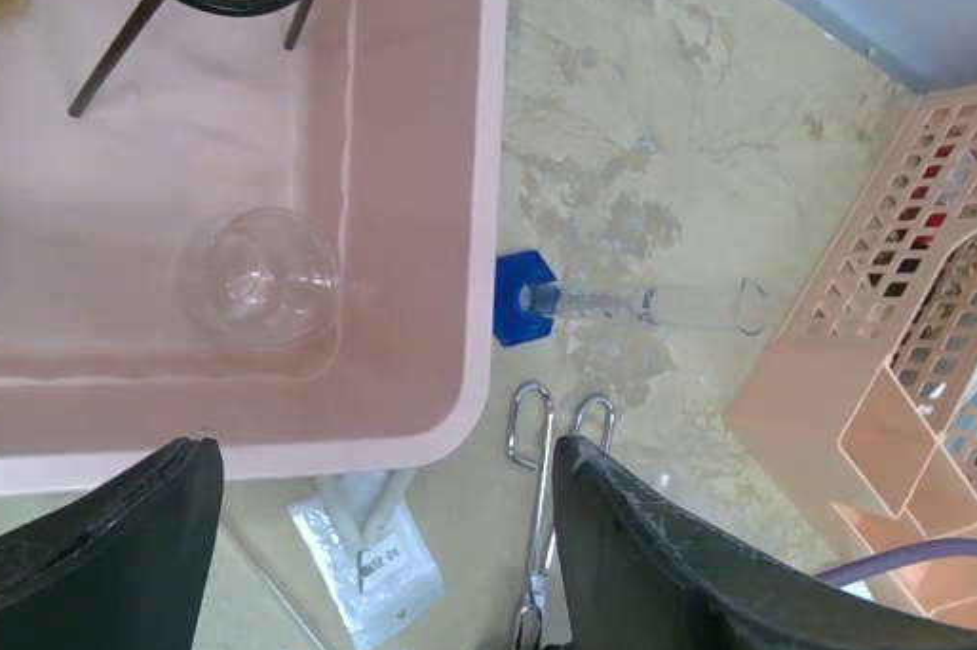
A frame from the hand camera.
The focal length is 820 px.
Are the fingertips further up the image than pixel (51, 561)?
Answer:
Yes.
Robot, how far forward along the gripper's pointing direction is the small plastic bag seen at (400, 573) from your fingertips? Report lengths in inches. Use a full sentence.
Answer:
In the pointing direction, the distance still to close between the jaws and the small plastic bag seen at (400, 573) is 4.5 inches.
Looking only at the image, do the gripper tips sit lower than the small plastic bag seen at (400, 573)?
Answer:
No.
